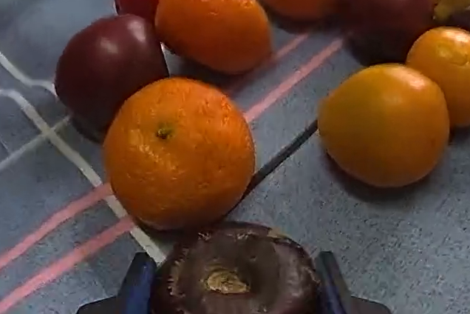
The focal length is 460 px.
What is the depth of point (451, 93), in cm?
13.6
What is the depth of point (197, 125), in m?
0.12
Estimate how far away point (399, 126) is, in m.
0.12
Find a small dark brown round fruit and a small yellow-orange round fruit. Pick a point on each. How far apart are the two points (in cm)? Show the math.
Small dark brown round fruit: at (234, 295), depth: about 10.6 cm
Small yellow-orange round fruit: at (386, 122), depth: about 12.3 cm
Difference in the image plane: about 6.0 cm
Depth difference = 12.3 - 10.6 = 1.7 cm
Straight-line distance = sqrt(difference in the image plane^2 + depth difference^2) = sqrt(6.0^2 + 1.7^2) = 6.2 cm
